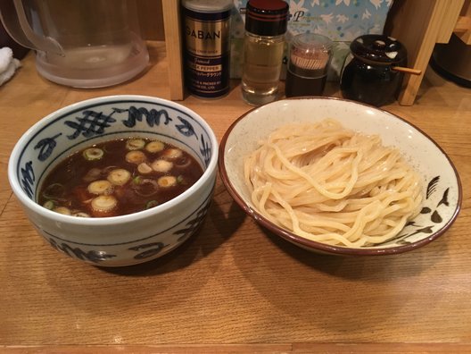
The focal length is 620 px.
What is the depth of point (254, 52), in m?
0.71
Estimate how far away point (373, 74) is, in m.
0.70
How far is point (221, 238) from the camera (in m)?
0.55
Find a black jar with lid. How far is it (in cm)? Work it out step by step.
Position in the image: (373, 70)
Edge pixels: (359, 101), (388, 37)
Size in pixels = sqrt((388 - 359)^2 + (101 - 37)^2) = 70 px
True size ≈ 8.0 cm
Distance = focal length * true size / size in pixels = 620 * 8.0 / 70 = 70.9 cm
